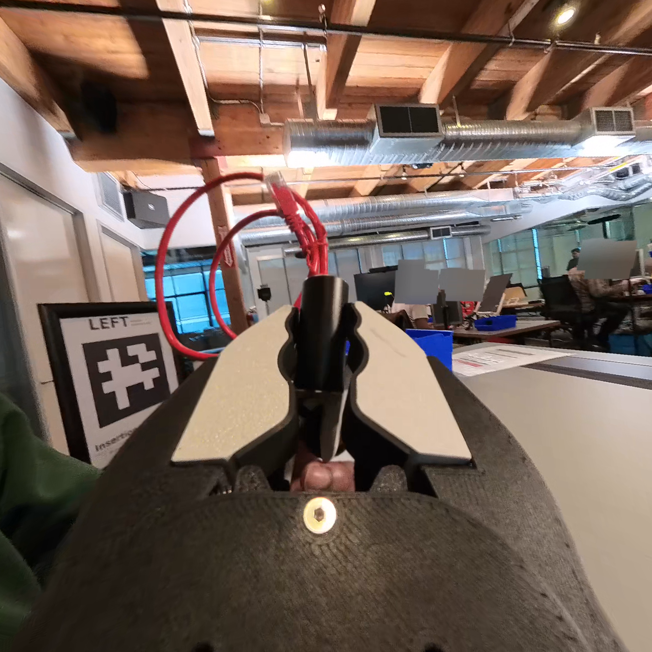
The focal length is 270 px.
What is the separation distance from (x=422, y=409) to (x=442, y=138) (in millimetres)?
3411

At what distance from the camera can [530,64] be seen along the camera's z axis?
3043mm

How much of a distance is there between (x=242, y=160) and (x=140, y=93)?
3.369ft

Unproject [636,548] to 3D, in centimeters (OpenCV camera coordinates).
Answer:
(21.5, 15.4, 18.9)

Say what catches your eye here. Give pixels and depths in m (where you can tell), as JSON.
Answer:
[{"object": "blue bin", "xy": [430, 345]}, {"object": "switch", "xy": [321, 338], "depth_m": 0.122}, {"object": "paper sheet", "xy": [501, 356], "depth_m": 0.737}, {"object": "cord", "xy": [160, 275]}, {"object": "framed marker sign", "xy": [120, 370], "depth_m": 0.519}]

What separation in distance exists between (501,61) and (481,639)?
14.804 ft

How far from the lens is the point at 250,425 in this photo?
0.070 metres

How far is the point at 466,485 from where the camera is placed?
0.190ft

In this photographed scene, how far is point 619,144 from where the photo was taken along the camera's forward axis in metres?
3.474

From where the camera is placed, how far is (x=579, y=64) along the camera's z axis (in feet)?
8.979

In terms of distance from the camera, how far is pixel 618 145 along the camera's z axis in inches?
139.41

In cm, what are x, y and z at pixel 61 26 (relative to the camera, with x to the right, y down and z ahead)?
(-194.8, -220.1, 201.3)

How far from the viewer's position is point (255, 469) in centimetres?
6.0

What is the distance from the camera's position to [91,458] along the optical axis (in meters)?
0.452

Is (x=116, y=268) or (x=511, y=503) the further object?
(x=116, y=268)

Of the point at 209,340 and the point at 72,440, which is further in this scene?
the point at 209,340

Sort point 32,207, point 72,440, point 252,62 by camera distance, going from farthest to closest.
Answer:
point 252,62 > point 32,207 > point 72,440

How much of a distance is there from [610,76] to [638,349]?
133.96 inches
